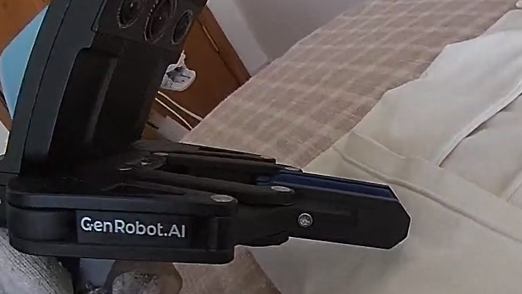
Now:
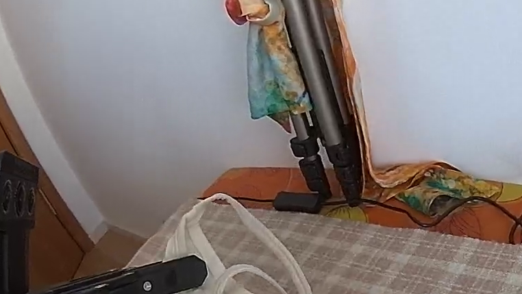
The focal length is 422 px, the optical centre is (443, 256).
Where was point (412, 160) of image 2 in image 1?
out of view
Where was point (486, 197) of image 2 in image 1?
out of view
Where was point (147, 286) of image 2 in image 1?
moved
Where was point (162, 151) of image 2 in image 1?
out of view
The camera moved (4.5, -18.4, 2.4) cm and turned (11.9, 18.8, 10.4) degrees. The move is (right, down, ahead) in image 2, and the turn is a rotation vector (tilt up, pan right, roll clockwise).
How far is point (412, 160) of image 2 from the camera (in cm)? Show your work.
Same point in image 1: out of view, so can't triangulate
Estimated depth ≈ 43.7 cm
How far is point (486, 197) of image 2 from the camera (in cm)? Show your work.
Same point in image 1: out of view, so can't triangulate
Estimated depth ≈ 39.6 cm
